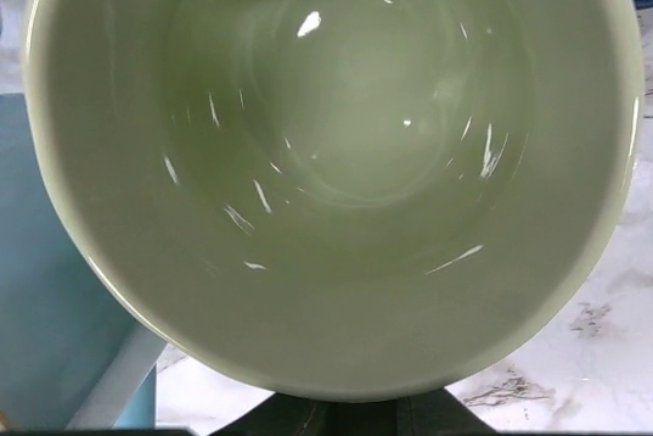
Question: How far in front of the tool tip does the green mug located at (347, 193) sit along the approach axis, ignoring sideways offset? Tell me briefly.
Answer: 3.5cm along the approach axis.

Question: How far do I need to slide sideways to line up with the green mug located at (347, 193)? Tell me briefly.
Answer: 0.7cm left or so.

